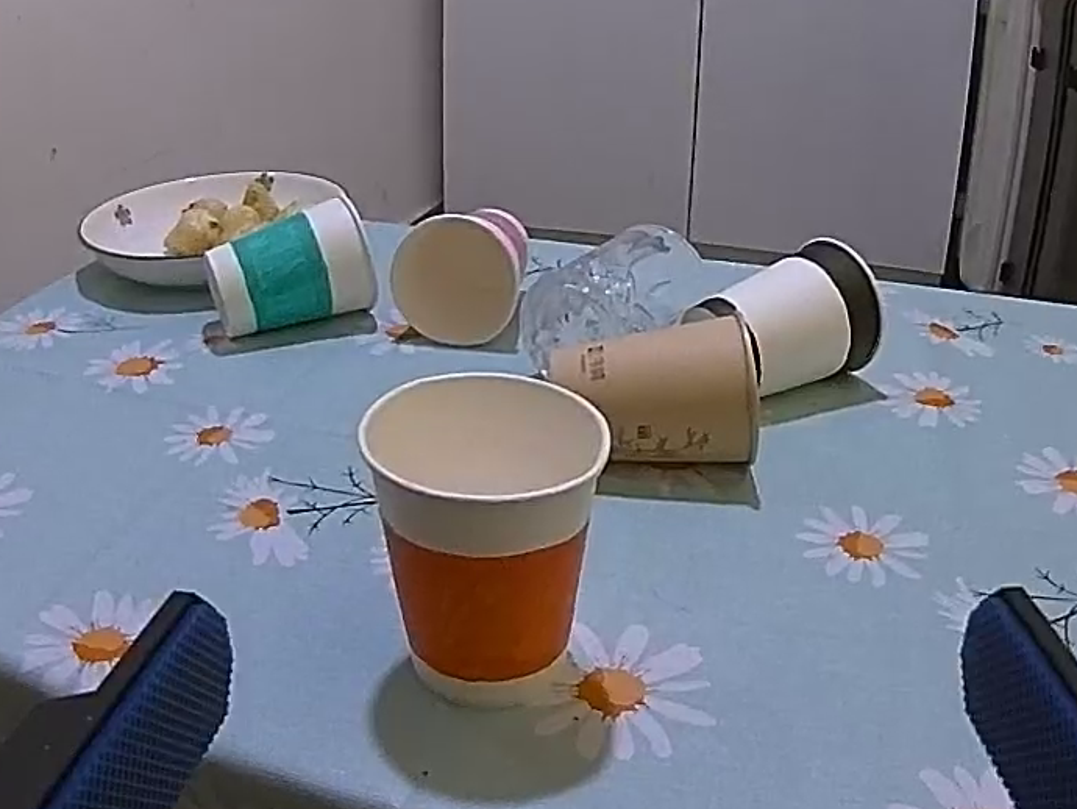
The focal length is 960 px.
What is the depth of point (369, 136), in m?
1.66
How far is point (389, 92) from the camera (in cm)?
171.0
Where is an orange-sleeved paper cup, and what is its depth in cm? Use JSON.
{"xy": [486, 536], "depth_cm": 26.1}
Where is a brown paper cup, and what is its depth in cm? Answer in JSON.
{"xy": [661, 391], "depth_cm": 41.1}
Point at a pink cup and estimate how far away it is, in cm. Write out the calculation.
Position in the image: (458, 278)
Edges: (459, 213), (459, 345)
Span in the image = 345 - 213 = 132 px
Actual span: about 7.7 cm
Depth = focal length * actual span / span in the image = 960 * 7.7 / 132 = 56.0 cm
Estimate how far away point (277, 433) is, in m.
0.46
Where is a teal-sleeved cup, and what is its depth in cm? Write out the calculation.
Position in the image: (291, 266)
Edges: (211, 293), (367, 248)
Span in the image = sqrt((367 - 211)^2 + (293 - 248)^2) = 162 px
Actual span: about 9.6 cm
Depth = focal length * actual span / span in the image = 960 * 9.6 / 162 = 56.9 cm
